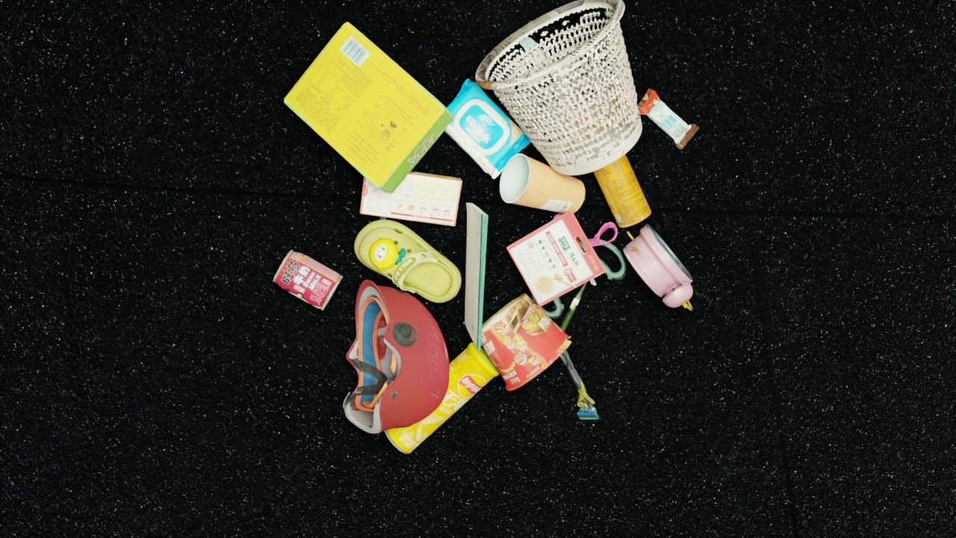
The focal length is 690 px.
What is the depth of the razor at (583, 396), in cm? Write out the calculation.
Edge pixels: (566, 351), (587, 420)
True span across the line of sight ≈ 12.7 cm
Span in pixels = √((587 - 566)² + (420 - 351)²) = 72 px
Distance = focal length × true span / span in pixels = 690 × 12.7 / 72 = 121.7 cm
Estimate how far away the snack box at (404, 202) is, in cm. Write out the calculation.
Edge pixels: (362, 189), (459, 202)
True span across the line of sight ≈ 15.9 cm
Span in pixels = √((459 - 362)² + (202 - 189)²) = 98 px
Distance = focal length × true span / span in pixels = 690 × 15.9 / 98 = 111.9 cm
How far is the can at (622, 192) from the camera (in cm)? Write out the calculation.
Edge pixels: (610, 163), (638, 223)
True span across the line of sight ≈ 10.7 cm
Span in pixels = √((638 - 610)² + (223 - 163)²) = 66 px
Distance = focal length × true span / span in pixels = 690 × 10.7 / 66 = 111.9 cm
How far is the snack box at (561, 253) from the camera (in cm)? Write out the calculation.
Edge pixels: (522, 277), (590, 240)
True span across the line of sight ≈ 12.5 cm
Span in pixels = √((590 - 522)² + (277 - 240)²) = 77 px
Distance = focal length × true span / span in pixels = 690 × 12.5 / 77 = 112.0 cm
